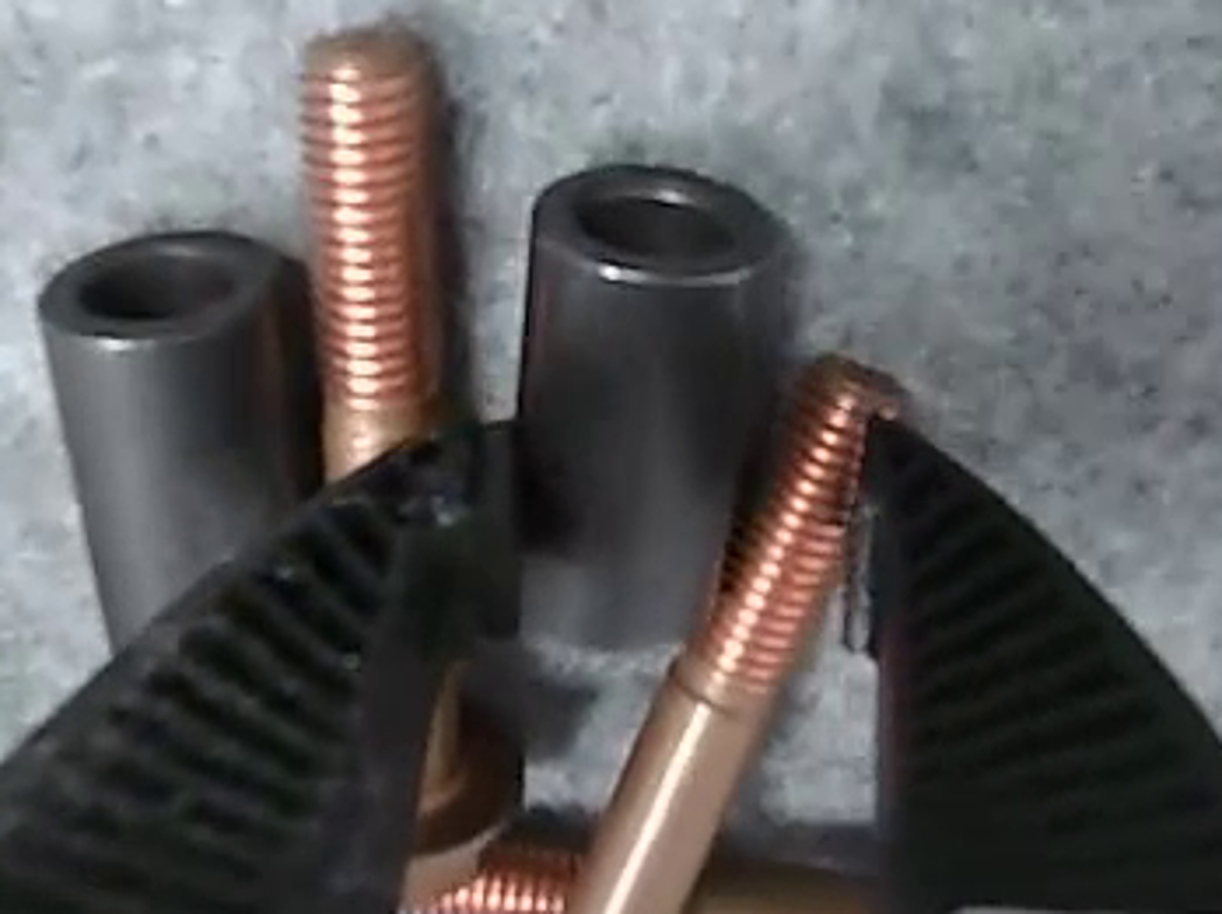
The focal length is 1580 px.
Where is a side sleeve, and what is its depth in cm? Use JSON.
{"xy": [176, 404], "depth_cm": 11.2}
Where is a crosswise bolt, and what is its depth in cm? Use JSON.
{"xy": [586, 884], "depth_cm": 13.6}
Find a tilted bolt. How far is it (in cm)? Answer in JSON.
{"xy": [744, 618], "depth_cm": 12.6}
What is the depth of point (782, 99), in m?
0.116
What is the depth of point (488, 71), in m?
0.115
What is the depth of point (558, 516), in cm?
11.7
